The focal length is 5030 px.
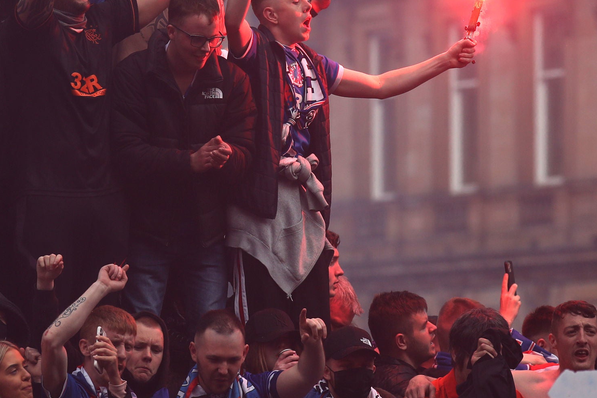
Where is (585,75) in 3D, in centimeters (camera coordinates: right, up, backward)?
(456, 196, -8004)

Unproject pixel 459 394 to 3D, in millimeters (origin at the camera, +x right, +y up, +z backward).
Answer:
(580, -703, -18142)

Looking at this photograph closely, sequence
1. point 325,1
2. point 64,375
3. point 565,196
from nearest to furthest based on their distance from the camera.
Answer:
point 64,375, point 325,1, point 565,196

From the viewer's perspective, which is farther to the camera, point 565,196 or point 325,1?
point 565,196

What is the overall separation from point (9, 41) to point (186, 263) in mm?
1176

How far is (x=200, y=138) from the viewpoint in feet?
66.2

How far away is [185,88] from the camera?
66.3 ft

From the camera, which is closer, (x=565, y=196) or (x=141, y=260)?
(x=141, y=260)

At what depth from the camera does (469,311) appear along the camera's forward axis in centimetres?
1897

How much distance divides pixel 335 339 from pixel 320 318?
1625 mm

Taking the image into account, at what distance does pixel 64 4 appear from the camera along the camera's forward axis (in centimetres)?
2007

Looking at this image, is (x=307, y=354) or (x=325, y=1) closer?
(x=307, y=354)

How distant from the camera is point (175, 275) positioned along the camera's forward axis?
20544 millimetres

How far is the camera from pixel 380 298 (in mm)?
20884

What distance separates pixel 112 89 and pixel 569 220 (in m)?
59.8

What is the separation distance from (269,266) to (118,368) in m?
2.59

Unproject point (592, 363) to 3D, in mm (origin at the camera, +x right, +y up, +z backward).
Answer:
(1104, -619, -18939)

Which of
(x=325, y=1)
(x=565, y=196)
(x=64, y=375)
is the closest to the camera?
(x=64, y=375)

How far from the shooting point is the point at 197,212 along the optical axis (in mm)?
20264

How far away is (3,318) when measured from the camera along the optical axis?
18947 millimetres

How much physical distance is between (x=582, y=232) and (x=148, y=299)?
59.2 m

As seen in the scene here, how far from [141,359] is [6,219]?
7.73 feet

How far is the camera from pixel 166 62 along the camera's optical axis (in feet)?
66.1
